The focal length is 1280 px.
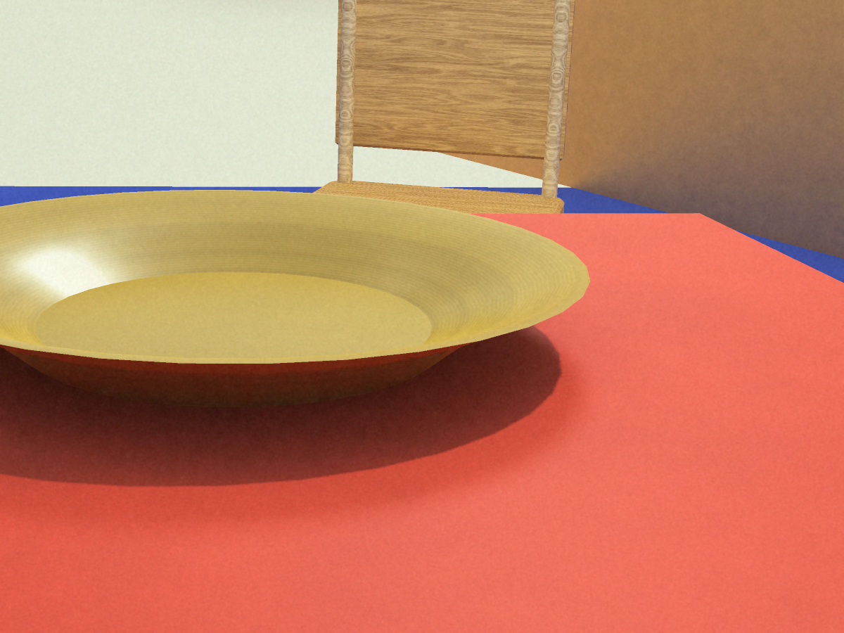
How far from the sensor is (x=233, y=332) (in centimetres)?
28.5

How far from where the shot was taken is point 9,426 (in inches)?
9.28

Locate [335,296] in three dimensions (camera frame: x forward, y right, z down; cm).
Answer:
(31.7, -2.2, -0.5)

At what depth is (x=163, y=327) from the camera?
286 millimetres

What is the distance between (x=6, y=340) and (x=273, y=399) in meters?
0.052

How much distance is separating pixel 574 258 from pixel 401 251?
0.182 feet

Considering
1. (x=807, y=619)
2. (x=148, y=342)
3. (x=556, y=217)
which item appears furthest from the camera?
(x=556, y=217)

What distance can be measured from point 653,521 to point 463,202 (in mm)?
2028

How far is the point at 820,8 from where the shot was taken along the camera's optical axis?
398.7cm

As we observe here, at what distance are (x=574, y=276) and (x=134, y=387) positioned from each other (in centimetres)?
10.0

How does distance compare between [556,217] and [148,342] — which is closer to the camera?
[148,342]

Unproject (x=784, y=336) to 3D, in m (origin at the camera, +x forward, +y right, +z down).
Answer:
(0.314, 0.089, 0.005)

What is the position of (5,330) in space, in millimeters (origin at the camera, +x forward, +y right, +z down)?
(266, -87, 3)

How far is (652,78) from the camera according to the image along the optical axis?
463.1 cm

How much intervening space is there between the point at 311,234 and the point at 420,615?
0.188 m

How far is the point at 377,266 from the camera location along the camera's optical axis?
334mm

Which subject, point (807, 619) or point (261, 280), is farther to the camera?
point (261, 280)

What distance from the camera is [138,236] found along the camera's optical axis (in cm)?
33.9

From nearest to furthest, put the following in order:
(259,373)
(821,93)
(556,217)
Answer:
(259,373) < (556,217) < (821,93)

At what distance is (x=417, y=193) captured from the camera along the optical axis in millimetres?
2281

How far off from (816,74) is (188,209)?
13.030 feet

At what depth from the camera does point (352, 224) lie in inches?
13.82

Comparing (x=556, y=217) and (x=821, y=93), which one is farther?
(x=821, y=93)
